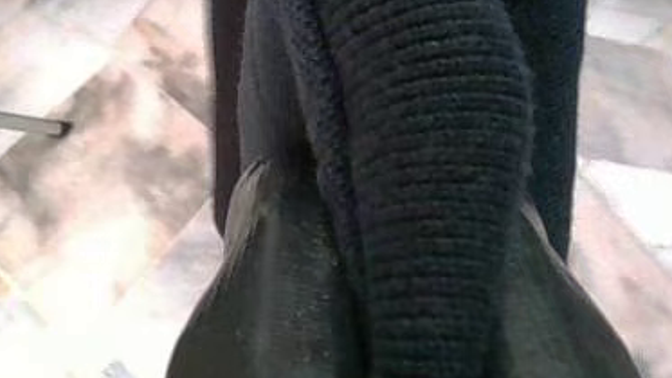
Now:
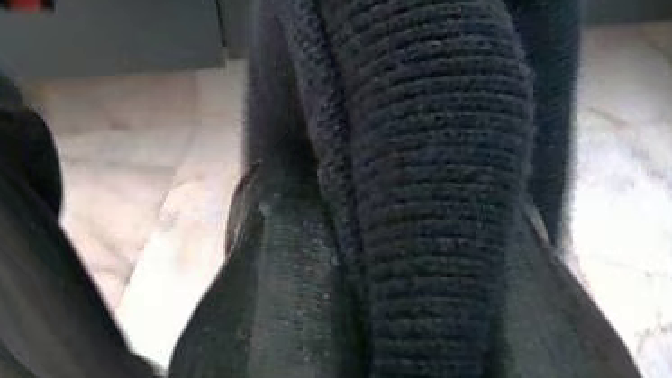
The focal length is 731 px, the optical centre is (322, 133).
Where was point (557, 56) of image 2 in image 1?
on the gripper
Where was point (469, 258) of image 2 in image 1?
on the gripper
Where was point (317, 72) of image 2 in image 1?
on the gripper
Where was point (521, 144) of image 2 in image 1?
on the gripper
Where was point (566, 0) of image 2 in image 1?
on the gripper
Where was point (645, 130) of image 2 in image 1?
out of view
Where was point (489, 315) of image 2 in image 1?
on the gripper
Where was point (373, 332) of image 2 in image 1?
on the gripper
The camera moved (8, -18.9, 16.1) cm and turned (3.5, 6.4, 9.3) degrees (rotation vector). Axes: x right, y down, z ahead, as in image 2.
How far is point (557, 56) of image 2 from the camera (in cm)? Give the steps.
Match in image 1: it moves with the camera, so can't triangulate
Depth ≈ 9.8 cm
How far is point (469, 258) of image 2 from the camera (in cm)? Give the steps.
Match in image 1: it moves with the camera, so can't triangulate
Depth ≈ 5.7 cm
